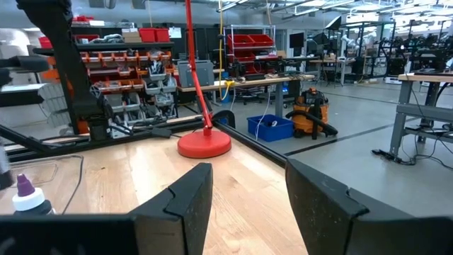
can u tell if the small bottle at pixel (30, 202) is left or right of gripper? left
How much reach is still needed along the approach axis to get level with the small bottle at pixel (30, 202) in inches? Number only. 4.6
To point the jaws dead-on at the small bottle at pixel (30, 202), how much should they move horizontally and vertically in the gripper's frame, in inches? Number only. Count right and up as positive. -9.4, -4.5
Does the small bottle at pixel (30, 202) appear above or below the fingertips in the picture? below
